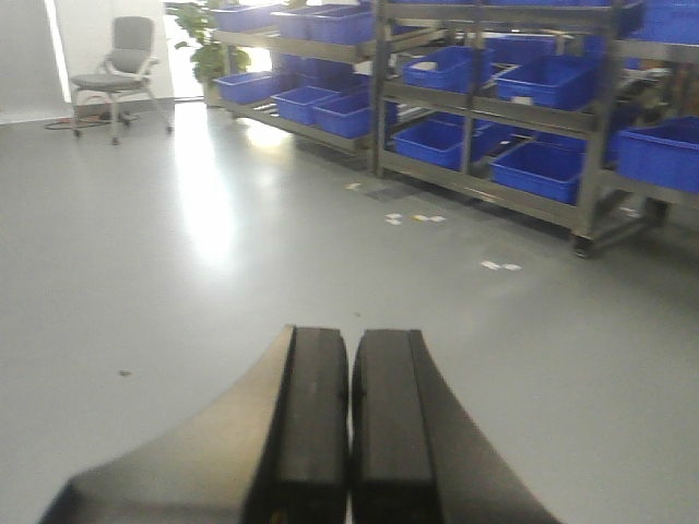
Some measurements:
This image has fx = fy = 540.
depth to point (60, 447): 1323 millimetres.
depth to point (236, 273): 2162 millimetres.
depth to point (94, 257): 2290 millimetres.
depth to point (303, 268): 2207 millimetres.
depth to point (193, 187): 3154 millimetres.
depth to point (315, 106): 3513 millimetres.
